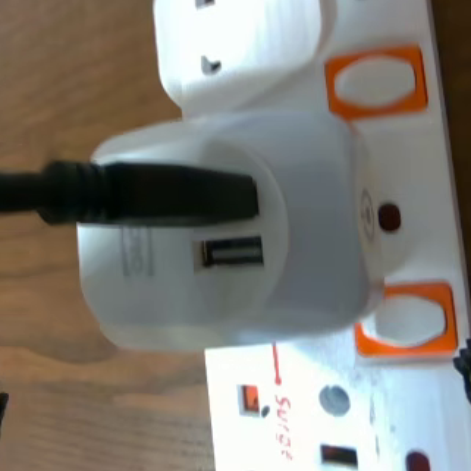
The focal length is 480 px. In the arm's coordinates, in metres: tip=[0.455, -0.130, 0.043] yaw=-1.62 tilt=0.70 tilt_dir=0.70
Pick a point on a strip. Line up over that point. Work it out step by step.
Strip: pixel (364, 424)
Spot straight below the gripper: (271, 353)
Offset right in the image ≈ 0.023 m
Offset up in the image ≈ -0.014 m
Image right, in the arm's axes = (cos(yaw), sin(yaw)) = (cos(-1.62), sin(-1.62)) = (-0.049, -0.999)
Image up, in the arm's axes = (-sin(yaw), cos(yaw)) = (0.999, -0.049)
Move = offset right × image right + offset up × image up = 0.023 × (-0.049, -0.999) + (-0.014) × (0.999, -0.049) = (-0.015, -0.022) m
New position = tip + move = (0.455, -0.130) + (-0.015, -0.022) = (0.440, -0.152) m
Distance to move = √((-0.015)² + (-0.022)²) = 0.027 m
Lined up before the move (within 0.02 m)? 0.027 ≥ 0.02, so no
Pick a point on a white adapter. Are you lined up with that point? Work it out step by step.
White adapter: pixel (232, 264)
Spot straight below the gripper: (271, 353)
Offset right in the image ≈ 0.007 m (measured in the arm's xy plane; from this camera angle, the point appears left of the landing spot)
Offset up in the image ≈ 0.023 m
Image right, in the arm's axes = (cos(yaw), sin(yaw)) = (cos(-1.62), sin(-1.62)) = (-0.049, -0.999)
Image up, in the arm's axes = (-sin(yaw), cos(yaw)) = (0.999, -0.049)
Move = offset right × image right + offset up × image up = 0.007 × (-0.049, -0.999) + 0.023 × (0.999, -0.049) = (0.023, -0.008) m
New position = tip + move = (0.455, -0.130) + (0.023, -0.008) = (0.478, -0.138) m
Distance to move = √(0.023² + (-0.008)²) = 0.024 m
Lined up (within 0.02 m)? 0.024 ≥ 0.02, so no
